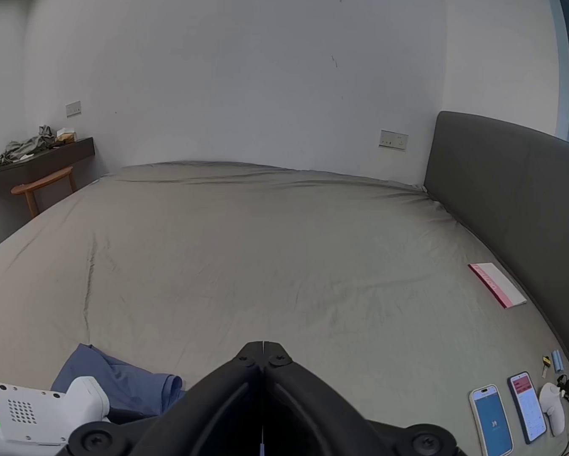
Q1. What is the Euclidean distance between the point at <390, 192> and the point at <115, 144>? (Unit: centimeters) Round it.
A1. Just about 177 cm.

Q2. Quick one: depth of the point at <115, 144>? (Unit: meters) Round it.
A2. Close to 1.33 m.

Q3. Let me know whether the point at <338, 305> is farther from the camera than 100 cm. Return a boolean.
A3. false

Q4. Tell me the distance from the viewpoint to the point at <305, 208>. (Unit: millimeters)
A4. The point at <305, 208> sits about 905 mm away.

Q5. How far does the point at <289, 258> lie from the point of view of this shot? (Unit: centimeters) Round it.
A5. 62 cm, roughly.

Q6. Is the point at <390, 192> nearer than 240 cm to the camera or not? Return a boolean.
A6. true

